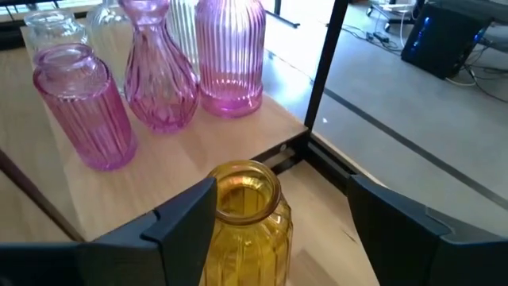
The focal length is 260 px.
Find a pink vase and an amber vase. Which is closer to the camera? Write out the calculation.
Pink vase: pixel (75, 84), depth: about 16.0 cm
Amber vase: pixel (248, 259), depth: about 12.1 cm
Depths: 12.1 < 16.0
Closer to the camera: amber vase
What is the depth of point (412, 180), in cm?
142.9
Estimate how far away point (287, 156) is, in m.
0.259
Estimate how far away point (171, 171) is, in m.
0.202
